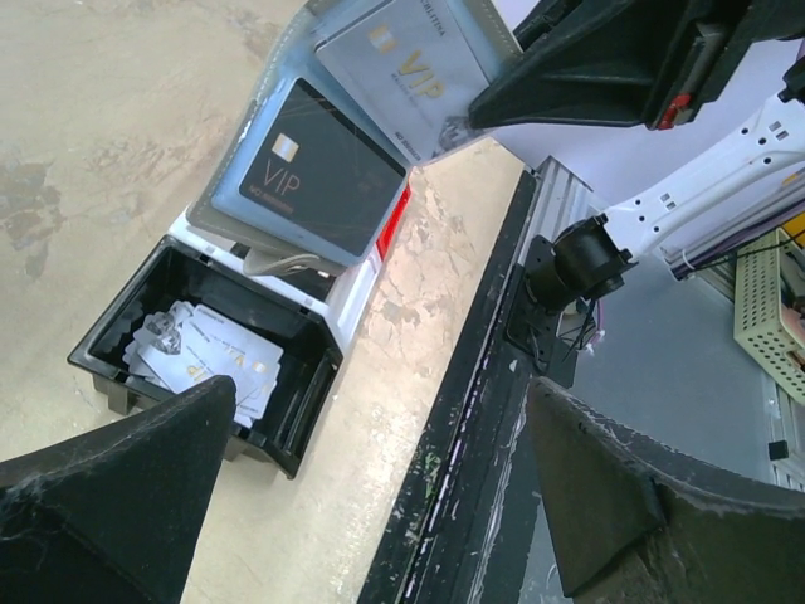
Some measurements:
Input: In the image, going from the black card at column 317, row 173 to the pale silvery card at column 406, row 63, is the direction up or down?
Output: up
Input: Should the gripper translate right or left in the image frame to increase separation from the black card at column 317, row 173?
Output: right
